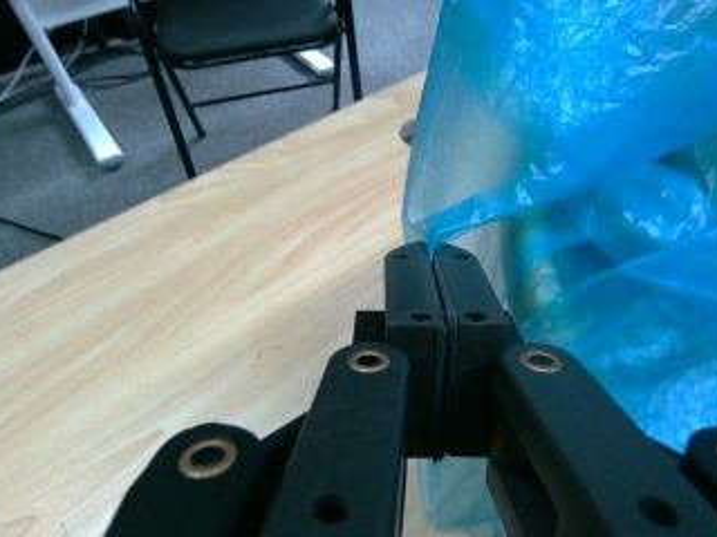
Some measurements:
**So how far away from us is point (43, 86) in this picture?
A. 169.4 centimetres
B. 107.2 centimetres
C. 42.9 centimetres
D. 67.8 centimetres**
A. 169.4 centimetres

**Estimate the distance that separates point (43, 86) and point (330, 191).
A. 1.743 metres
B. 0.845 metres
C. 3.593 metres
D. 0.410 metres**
A. 1.743 metres

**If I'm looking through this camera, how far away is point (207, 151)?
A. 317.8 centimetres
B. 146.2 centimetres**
B. 146.2 centimetres

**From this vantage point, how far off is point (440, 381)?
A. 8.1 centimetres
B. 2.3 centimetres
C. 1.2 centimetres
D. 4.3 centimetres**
A. 8.1 centimetres

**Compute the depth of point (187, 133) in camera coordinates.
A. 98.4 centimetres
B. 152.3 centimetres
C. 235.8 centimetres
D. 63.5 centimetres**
B. 152.3 centimetres

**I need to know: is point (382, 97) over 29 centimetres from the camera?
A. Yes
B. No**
A. Yes

